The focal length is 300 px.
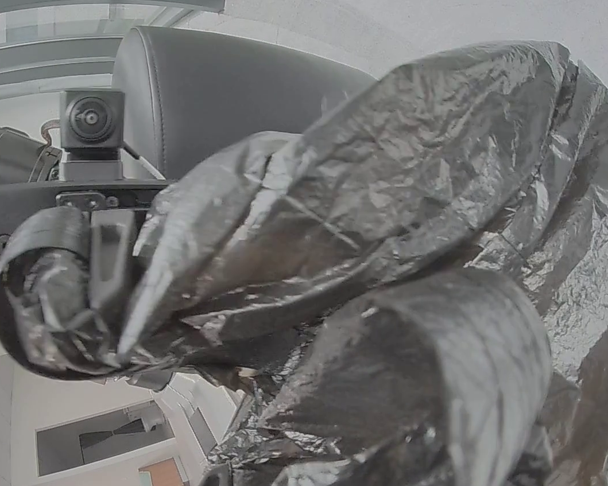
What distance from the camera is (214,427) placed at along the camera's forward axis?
0.353m

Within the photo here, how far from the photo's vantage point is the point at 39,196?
92mm

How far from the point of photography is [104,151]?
12.0cm

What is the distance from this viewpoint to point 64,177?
104 millimetres

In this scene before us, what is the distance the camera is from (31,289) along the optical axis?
0.050 meters

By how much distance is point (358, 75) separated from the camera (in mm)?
531

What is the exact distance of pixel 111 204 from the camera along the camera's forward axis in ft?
0.369

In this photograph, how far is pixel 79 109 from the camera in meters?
0.106
